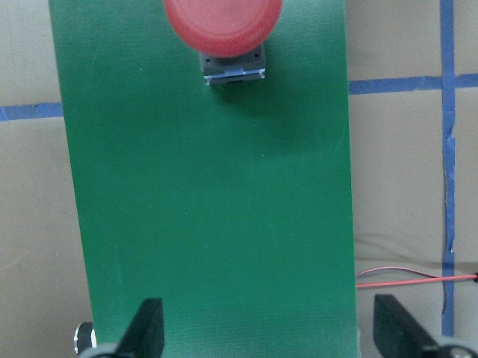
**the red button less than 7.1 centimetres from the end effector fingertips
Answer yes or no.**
no

